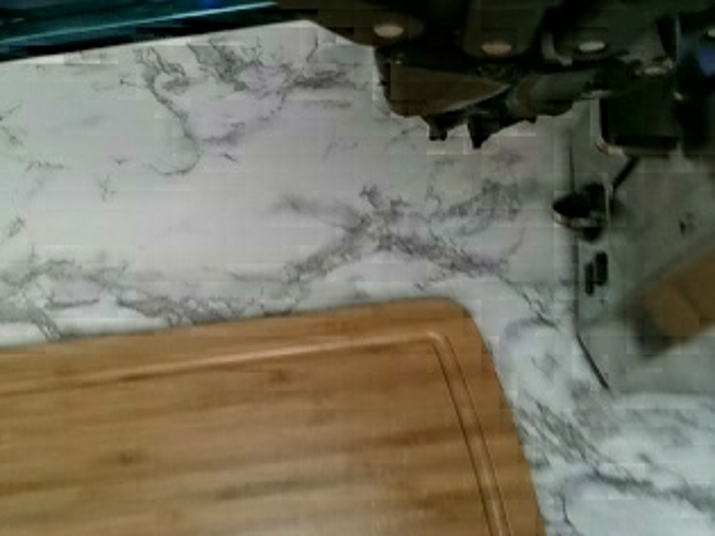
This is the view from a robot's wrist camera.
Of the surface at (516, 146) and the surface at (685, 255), the surface at (685, 255) is higher.
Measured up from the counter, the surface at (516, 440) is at 0.7 inches.
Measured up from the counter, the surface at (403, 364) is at 0.7 inches.
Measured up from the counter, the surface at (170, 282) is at 0.0 inches.
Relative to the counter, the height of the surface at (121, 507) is 0.7 inches.
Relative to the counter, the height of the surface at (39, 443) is 0.7 inches.
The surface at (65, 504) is 0.7 inches above the counter.
